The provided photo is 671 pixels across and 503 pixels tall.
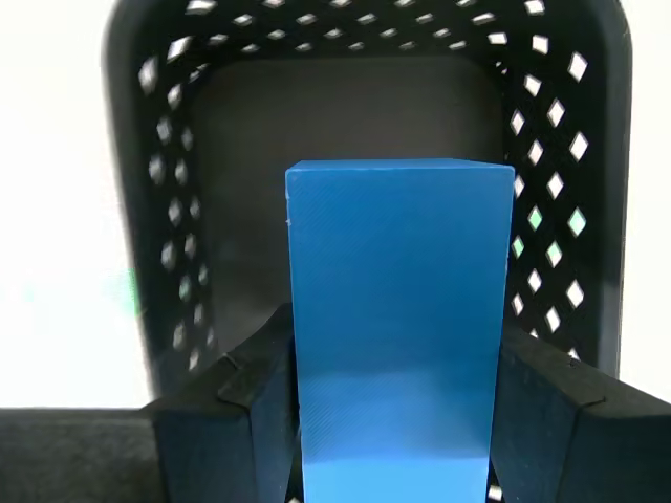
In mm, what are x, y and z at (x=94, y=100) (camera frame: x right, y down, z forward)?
(-90, -56, 146)

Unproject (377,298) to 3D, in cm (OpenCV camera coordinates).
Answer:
(0.6, 0.8, 7.7)

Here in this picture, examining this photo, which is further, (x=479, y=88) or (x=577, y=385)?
(x=479, y=88)

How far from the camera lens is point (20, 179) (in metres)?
0.146

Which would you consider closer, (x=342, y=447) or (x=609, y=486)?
(x=609, y=486)

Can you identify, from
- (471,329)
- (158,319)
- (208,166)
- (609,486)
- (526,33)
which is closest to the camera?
(609,486)

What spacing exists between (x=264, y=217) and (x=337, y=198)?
94 millimetres

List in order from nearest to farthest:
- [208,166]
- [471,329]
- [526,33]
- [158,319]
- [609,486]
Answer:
[609,486] < [471,329] < [158,319] < [526,33] < [208,166]

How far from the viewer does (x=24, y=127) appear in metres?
0.144

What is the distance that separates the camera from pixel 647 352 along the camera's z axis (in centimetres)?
19.9

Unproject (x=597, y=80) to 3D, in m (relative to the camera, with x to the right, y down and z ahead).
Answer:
(0.074, -0.051, 0.119)

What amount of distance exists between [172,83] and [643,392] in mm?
137

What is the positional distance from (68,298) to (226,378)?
124 millimetres

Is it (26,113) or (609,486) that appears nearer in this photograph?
(609,486)

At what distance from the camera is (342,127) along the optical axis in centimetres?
15.9

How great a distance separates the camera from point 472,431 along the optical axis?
85 millimetres

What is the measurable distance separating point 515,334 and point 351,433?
0.130 ft

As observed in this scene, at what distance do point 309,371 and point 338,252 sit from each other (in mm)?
25

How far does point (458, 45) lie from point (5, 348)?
0.204 metres

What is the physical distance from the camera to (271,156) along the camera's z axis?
15.7 centimetres

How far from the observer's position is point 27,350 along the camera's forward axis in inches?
6.12

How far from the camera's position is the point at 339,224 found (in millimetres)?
73

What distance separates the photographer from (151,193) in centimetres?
10.8
